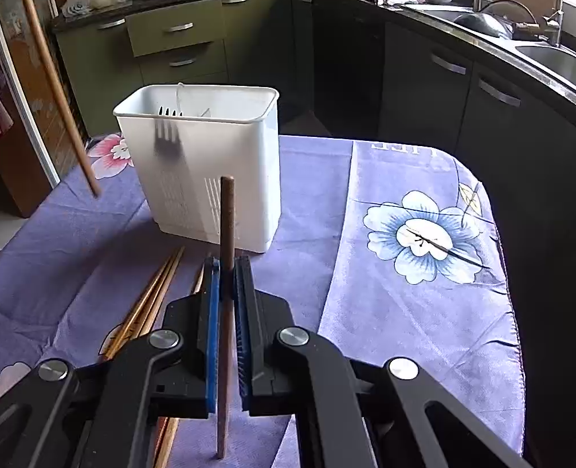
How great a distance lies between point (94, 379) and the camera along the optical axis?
7.0 centimetres

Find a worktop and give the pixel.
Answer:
(395, 283)

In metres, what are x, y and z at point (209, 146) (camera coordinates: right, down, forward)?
(-0.064, -0.072, 0.281)

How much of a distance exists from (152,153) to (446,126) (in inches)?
33.80

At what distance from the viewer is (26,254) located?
364 mm

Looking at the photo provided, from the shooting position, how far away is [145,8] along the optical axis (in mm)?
1379

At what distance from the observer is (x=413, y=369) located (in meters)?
0.076

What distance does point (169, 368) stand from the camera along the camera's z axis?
78mm

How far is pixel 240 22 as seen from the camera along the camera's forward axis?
1.613m

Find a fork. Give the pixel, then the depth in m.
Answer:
(166, 128), 0.277 m

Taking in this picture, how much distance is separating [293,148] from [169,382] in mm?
469

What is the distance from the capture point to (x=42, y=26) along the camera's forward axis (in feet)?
3.990

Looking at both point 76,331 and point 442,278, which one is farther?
point 442,278

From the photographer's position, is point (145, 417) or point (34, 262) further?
point (34, 262)

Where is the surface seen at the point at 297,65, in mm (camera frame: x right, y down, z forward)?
(84, -963, 1877)

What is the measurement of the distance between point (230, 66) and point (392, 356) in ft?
6.109

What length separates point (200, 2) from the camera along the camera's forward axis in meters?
1.403

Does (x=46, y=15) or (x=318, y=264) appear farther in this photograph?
(x=46, y=15)

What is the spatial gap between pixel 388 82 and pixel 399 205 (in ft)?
2.822
